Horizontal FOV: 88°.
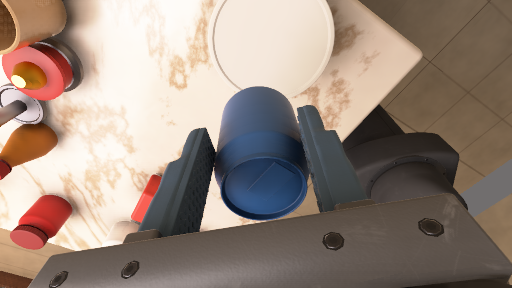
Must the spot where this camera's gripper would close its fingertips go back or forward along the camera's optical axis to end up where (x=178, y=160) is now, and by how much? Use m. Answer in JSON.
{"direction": "back", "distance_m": 0.027}

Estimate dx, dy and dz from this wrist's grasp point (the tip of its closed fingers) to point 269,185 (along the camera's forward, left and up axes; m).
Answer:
(-0.013, -0.008, -0.029)

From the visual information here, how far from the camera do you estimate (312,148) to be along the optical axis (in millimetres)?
112

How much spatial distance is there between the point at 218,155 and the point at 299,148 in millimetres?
44

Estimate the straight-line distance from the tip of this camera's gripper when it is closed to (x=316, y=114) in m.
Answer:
0.039

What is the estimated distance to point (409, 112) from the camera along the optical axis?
56.48 inches

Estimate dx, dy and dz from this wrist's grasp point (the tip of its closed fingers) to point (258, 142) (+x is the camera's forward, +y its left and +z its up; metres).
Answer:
(-0.020, -0.002, -0.006)

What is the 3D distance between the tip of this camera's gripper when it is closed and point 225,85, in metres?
0.264

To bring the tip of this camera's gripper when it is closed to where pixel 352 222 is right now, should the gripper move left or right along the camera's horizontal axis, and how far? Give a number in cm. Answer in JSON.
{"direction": "right", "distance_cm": 2.4}

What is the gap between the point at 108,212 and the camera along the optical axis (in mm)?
559

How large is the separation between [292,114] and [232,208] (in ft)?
0.236

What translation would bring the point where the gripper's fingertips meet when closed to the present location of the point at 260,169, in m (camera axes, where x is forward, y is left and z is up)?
(-0.018, -0.003, -0.020)

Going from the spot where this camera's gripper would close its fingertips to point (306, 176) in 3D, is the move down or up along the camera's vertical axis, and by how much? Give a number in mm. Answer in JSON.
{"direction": "down", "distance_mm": 25}

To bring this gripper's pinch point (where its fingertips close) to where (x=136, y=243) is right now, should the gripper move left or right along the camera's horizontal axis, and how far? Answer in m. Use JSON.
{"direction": "left", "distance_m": 0.032}

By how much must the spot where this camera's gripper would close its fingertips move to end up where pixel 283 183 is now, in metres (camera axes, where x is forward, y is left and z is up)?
(-0.014, -0.016, -0.028)

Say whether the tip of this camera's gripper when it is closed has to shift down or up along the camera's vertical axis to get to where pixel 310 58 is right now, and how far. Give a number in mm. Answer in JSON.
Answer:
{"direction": "up", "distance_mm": 91}

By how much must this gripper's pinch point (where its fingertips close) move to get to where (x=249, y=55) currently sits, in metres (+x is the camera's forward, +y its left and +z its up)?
(0.150, 0.006, 0.094)

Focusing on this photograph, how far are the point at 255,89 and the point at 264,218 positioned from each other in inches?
3.42

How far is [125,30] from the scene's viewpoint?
0.359 meters

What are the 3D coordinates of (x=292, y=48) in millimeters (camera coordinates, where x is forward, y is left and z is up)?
(300, -41, 108)
